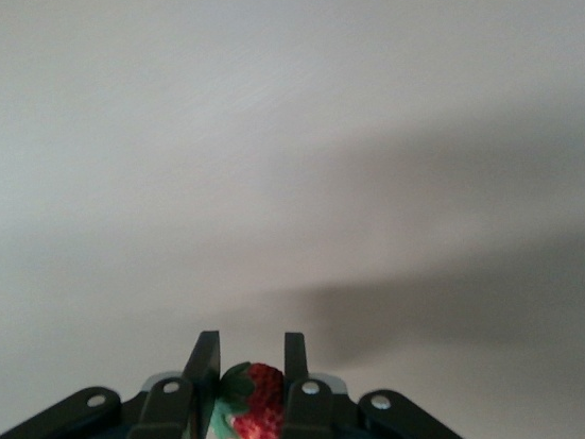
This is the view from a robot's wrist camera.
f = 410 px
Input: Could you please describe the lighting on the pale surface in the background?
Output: The lighting is soft and rather dim, with blurry grey shadows on the right side.
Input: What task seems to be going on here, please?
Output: The gripper seems to be holding an item between its two fingers, perhaps to pick it up or move it.
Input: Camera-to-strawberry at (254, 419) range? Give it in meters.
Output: 0.138 m
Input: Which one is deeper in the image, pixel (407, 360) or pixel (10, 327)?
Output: Pixel (10, 327)
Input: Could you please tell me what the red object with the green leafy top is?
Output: It looks like a strawberry, either real or a toy.
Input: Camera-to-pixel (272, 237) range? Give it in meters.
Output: 0.213 m
